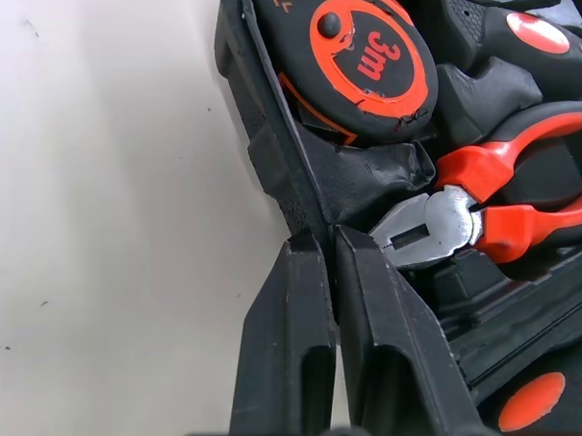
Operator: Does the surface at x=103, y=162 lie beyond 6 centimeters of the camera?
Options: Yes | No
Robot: Yes
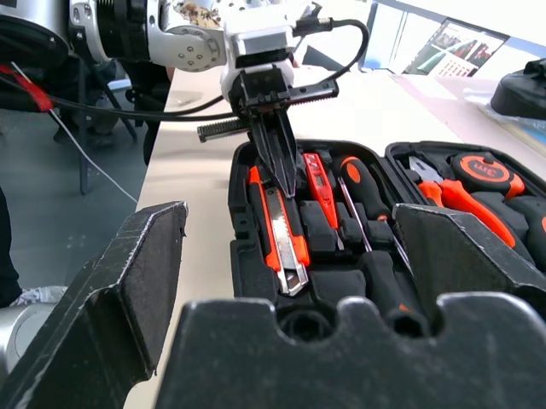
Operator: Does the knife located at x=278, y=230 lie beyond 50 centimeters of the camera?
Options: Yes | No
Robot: No
